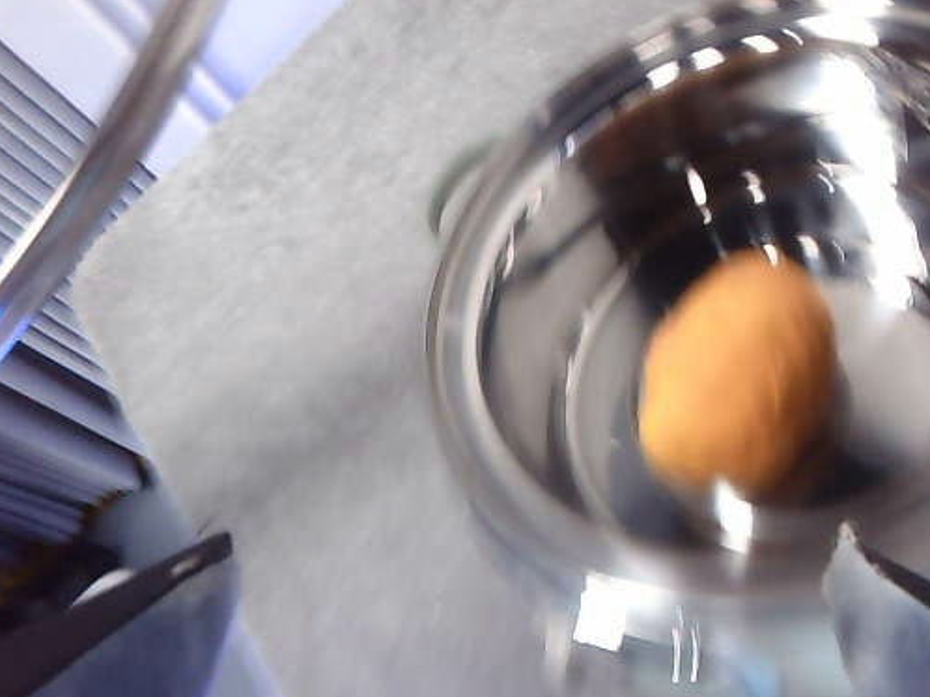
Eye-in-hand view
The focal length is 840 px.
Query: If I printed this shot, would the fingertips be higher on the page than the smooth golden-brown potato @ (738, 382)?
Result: no
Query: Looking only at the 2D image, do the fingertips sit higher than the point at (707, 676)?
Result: yes
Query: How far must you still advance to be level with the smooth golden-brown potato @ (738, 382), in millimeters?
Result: 151 mm
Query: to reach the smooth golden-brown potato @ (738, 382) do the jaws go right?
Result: yes
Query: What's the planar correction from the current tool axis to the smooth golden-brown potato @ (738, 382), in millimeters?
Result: right 69 mm, then down 27 mm
